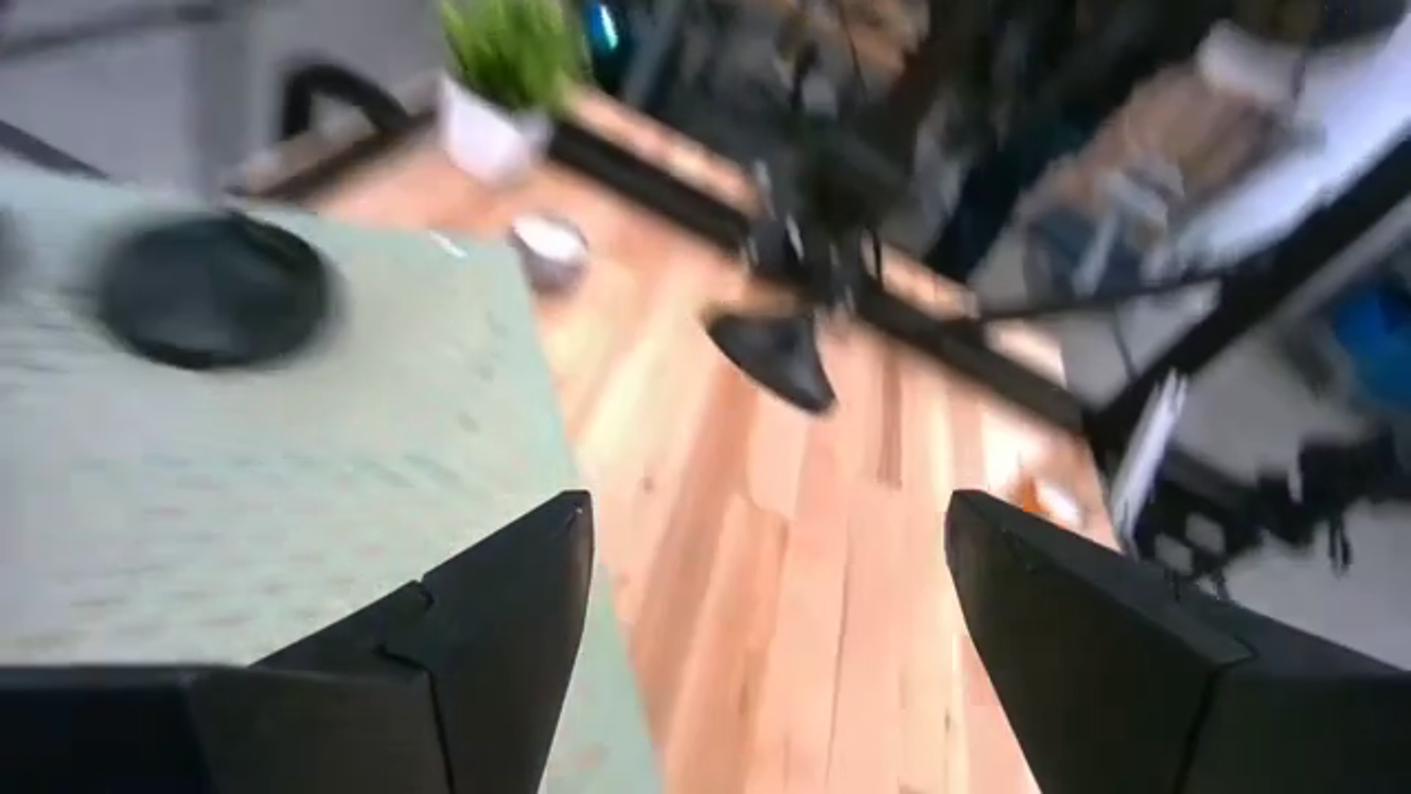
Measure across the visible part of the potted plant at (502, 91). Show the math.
True size ≈ 10.2 cm
Endpoints: (442, 91), (567, 91)
Apparent size = 567 - 442 = 125 px
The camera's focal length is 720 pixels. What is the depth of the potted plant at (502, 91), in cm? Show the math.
Distance from the camera = focal length · true size / apparent size = 720 · 10.2 / 125 = 58.8 cm
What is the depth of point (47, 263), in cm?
20.9
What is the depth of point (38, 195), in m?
0.223
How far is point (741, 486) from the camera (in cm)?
49.8
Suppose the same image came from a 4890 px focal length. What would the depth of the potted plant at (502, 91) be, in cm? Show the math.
Distance from the camera = focal length · true size / apparent size = 4890 · 10.2 / 125 = 399.0 cm
